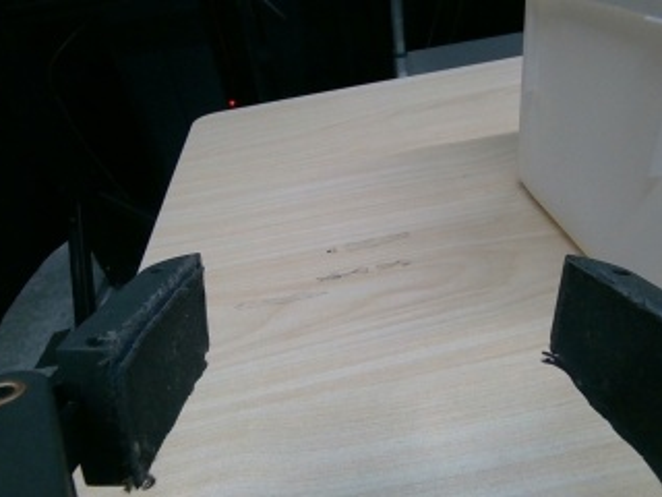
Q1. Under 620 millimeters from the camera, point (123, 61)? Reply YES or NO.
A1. NO

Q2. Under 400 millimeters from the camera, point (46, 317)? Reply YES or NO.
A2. NO

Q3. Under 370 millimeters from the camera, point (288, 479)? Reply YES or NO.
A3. YES

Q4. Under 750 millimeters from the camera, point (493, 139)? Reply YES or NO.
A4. YES

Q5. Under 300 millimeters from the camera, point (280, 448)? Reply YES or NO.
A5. YES

